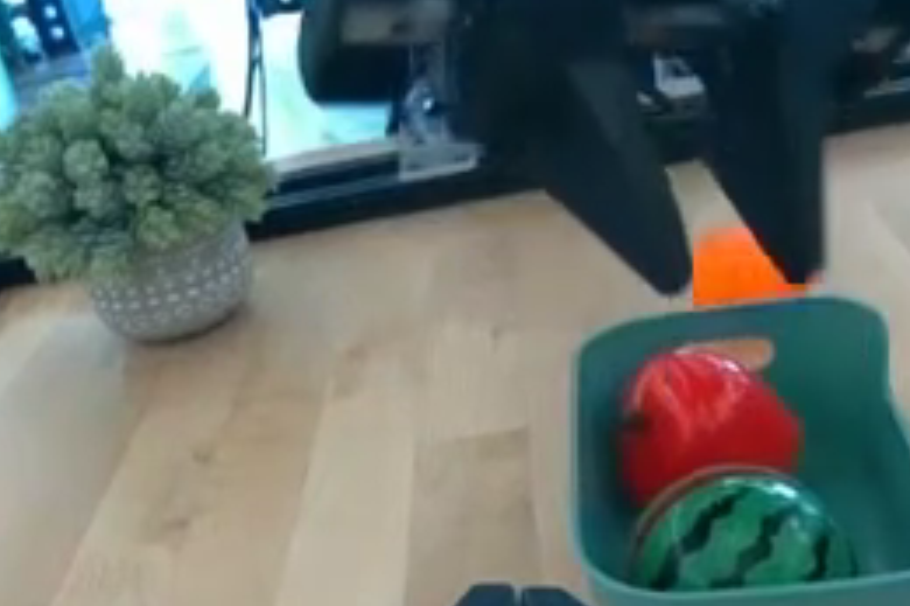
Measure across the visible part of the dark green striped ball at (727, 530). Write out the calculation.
Physical size ~ 5.0 cm
Opposite edges: (639, 538), (830, 521)
Size in pixels = sqrt((830 - 639)**2 + (538 - 521)**2) = 192 px
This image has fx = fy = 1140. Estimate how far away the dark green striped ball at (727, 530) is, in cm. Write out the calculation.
Depth = focal length * physical size / size in pixels = 1140 * 5.0 / 192 = 29.7 cm
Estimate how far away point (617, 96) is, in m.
0.274
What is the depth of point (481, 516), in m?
0.427
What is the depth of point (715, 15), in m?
0.303
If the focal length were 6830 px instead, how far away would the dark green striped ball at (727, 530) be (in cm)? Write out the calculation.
Depth = focal length * physical size / size in pixels = 6830 * 5.0 / 192 = 177.9 cm
